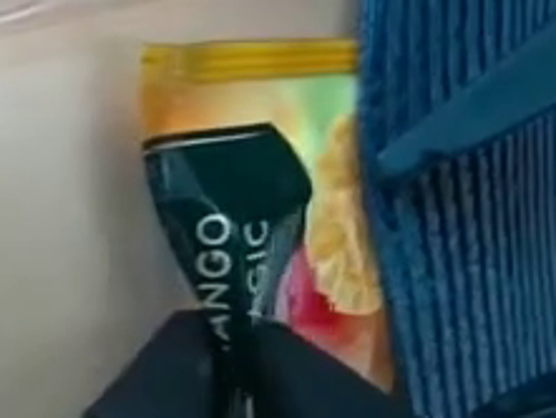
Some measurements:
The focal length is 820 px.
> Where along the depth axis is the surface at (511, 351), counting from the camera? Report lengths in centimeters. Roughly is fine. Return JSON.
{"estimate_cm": 15}
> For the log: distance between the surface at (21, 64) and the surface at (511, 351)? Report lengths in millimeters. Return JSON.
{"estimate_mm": 107}
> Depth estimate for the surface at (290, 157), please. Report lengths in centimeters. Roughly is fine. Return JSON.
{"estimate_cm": 11}
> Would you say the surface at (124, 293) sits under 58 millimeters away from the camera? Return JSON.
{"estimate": false}
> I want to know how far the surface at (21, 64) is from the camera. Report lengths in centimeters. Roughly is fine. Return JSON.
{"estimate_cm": 8}
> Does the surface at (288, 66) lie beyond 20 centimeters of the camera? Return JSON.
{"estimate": false}
